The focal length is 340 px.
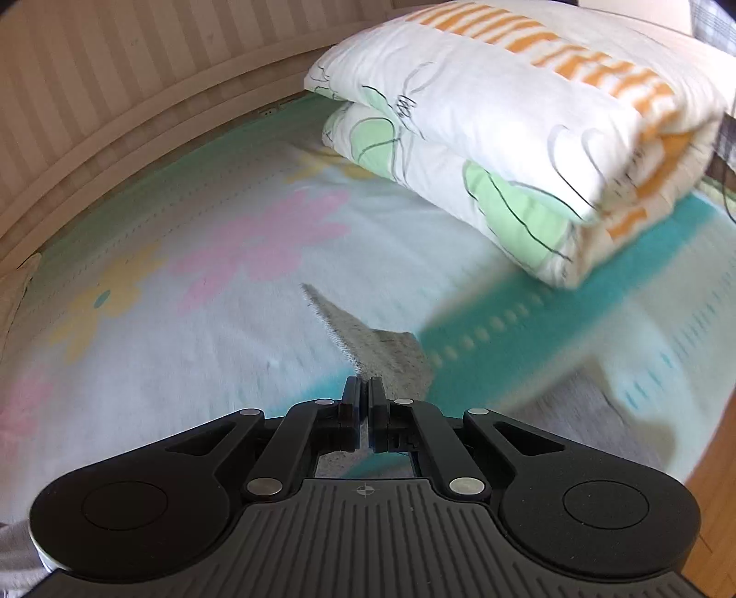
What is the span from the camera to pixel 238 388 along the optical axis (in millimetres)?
301

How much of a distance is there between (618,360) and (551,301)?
88mm

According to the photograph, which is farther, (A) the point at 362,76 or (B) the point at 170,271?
(B) the point at 170,271

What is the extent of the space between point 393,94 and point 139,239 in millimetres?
612

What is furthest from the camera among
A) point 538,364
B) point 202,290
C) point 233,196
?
point 233,196

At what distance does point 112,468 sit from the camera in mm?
54

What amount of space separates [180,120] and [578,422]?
124.8cm

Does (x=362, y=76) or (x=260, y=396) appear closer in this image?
(x=260, y=396)

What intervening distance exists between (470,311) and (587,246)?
0.450ft

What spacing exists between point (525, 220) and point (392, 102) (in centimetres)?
19.7

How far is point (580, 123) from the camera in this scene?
0.613ft

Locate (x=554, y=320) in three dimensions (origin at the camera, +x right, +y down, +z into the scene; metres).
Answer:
(0.172, 0.002, 0.283)

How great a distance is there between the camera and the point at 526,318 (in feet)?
0.954

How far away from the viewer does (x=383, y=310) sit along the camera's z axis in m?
0.330

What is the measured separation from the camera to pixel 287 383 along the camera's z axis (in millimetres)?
296

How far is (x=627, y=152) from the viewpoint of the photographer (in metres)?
0.176

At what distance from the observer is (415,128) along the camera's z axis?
0.332 meters

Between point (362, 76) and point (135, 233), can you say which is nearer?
point (362, 76)

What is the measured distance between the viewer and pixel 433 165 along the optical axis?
35.5 centimetres

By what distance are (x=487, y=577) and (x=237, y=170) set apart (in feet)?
2.723

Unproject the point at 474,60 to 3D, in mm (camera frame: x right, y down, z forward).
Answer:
(100, -245, 246)

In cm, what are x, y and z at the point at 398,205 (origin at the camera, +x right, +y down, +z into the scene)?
(4.0, -15.0, 44.3)

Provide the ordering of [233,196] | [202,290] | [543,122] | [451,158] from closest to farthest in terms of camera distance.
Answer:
[543,122]
[451,158]
[202,290]
[233,196]
